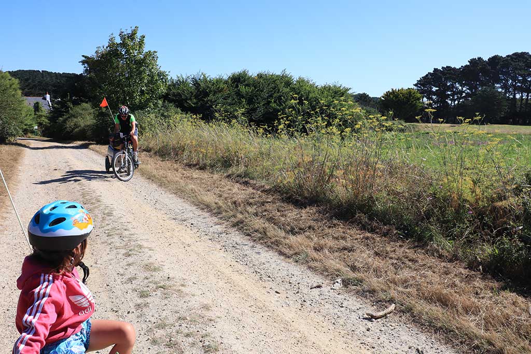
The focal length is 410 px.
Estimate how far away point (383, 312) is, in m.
3.955
